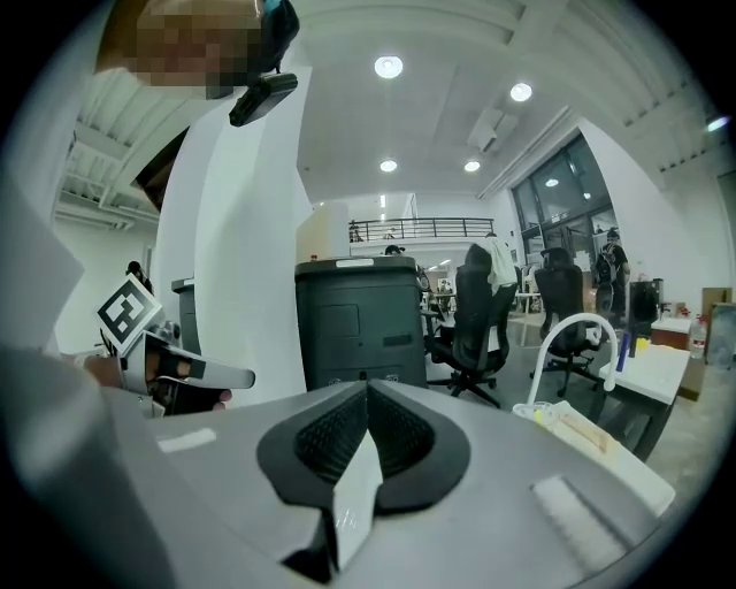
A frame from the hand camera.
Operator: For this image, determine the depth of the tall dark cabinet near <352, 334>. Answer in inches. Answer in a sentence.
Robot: Looking through the camera, the tall dark cabinet near <352, 334> is about 25.3 in away.
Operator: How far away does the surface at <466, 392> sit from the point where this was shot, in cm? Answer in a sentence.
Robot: The estimated depth of the surface at <466, 392> from the camera is 119.5 cm.
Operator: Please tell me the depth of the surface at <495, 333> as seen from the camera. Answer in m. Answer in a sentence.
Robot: Measured from the camera, the surface at <495, 333> is 0.929 m away.
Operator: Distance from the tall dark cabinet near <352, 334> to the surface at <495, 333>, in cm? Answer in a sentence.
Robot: The vector from the surface at <495, 333> to the tall dark cabinet near <352, 334> has a length of 89.8 cm.
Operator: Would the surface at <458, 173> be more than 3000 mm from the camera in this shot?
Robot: Yes.
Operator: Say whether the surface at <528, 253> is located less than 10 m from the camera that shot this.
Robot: Yes.
